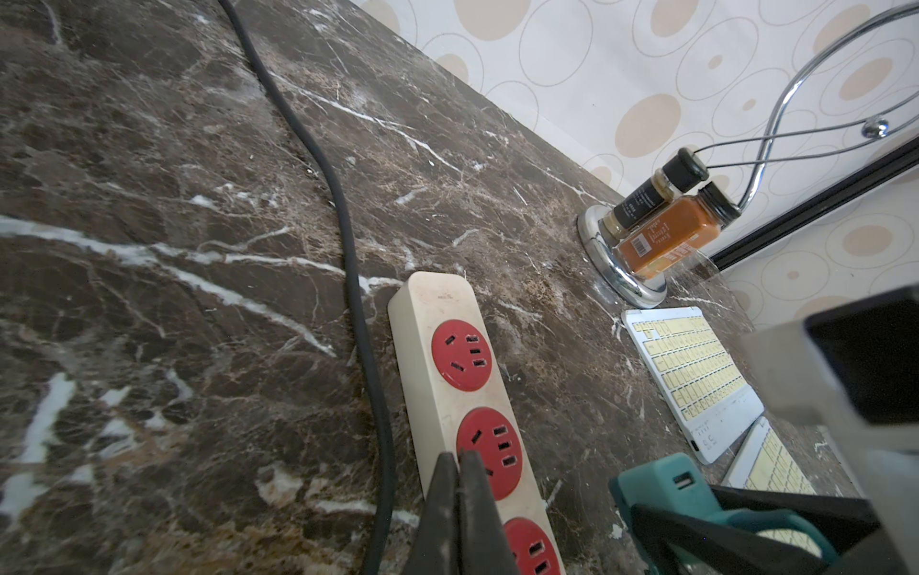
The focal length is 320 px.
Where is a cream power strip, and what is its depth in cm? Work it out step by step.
Location: (457, 404)
Edges: (414, 448), (513, 415)
Size in pixels = √((513 − 414)² + (448 − 415)²) = 104 px
Actual size ≈ 5.2 cm
Depth = focal length × actual size / size in pixels = 320 × 5.2 / 104 = 16.0 cm
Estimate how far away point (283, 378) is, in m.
0.145
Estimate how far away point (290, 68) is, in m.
0.260
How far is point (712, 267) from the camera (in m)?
0.726
